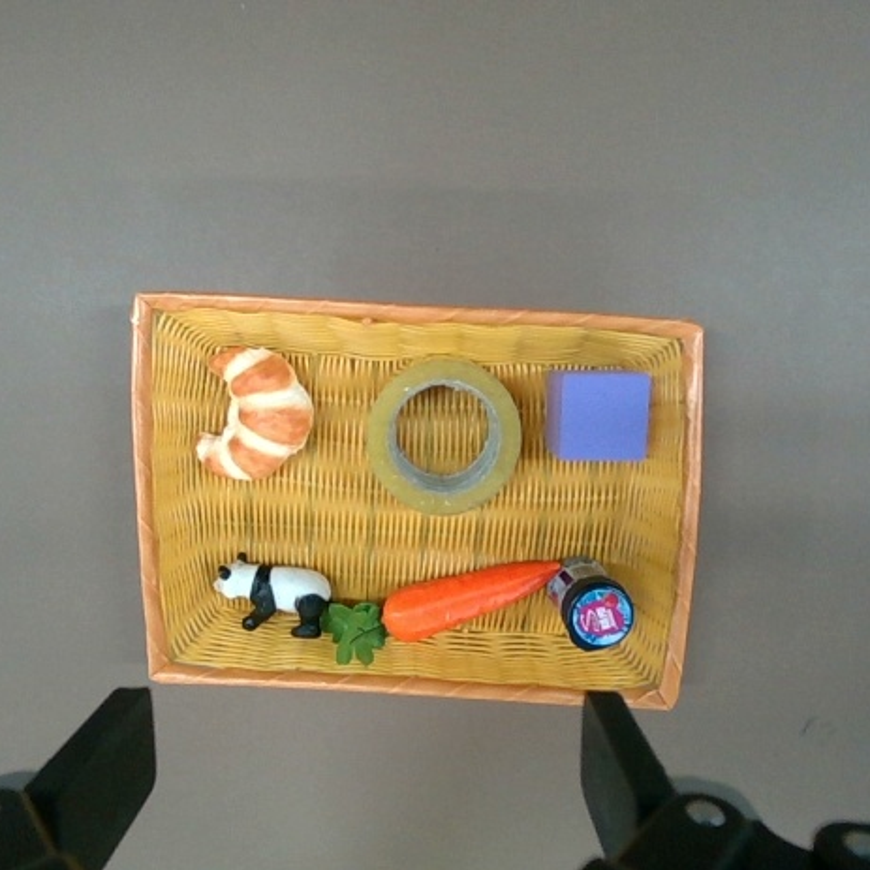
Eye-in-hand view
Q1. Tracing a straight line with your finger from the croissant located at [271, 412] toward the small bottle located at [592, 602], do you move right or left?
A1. right

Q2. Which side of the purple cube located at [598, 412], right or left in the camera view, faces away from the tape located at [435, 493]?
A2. right

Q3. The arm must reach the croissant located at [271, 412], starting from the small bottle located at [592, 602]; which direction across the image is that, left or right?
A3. left

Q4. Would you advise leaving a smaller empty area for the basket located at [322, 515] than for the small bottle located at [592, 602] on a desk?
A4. no

